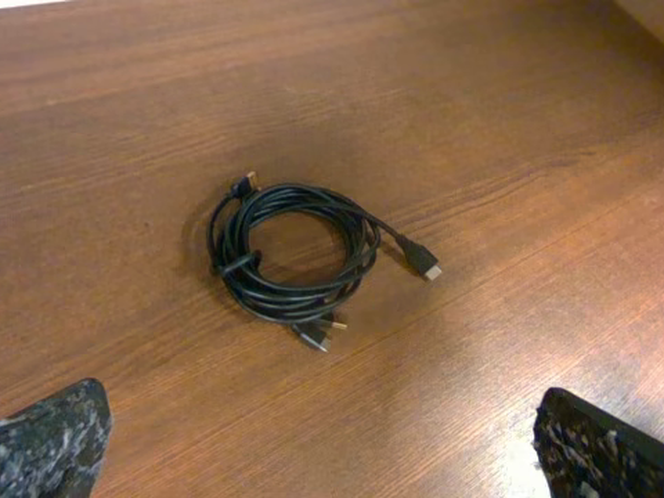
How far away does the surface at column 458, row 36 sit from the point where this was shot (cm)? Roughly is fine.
64 cm
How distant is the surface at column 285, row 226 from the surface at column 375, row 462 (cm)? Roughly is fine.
21 cm
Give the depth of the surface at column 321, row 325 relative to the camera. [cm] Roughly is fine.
38 cm
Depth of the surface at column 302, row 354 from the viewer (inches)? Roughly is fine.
14 in
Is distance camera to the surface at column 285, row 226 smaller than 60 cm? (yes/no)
Yes
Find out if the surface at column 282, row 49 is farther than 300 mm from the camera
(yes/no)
Yes
